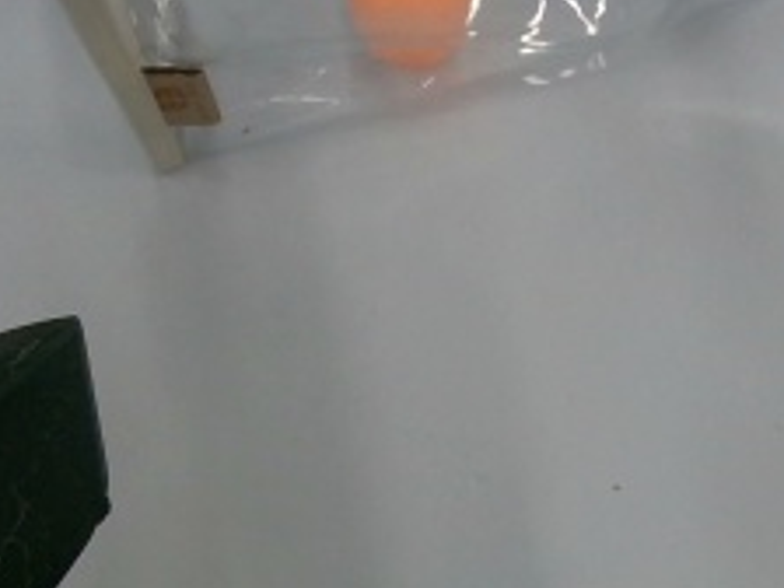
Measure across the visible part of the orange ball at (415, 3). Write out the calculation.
Physical span ≈ 4.3 cm
Edge pixels: (351, 3), (470, 3)
Apparent span = 470 - 351 = 119 px
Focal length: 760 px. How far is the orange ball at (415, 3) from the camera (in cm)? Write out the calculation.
Depth = focal length · physical span / apparent span = 760 · 4.3 / 119 = 27.5 cm
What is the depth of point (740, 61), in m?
0.27
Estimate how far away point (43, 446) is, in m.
0.07
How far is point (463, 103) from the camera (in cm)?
27.1
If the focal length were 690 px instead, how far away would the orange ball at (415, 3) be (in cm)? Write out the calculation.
Depth = focal length · physical span / apparent span = 690 · 4.3 / 119 = 24.9 cm
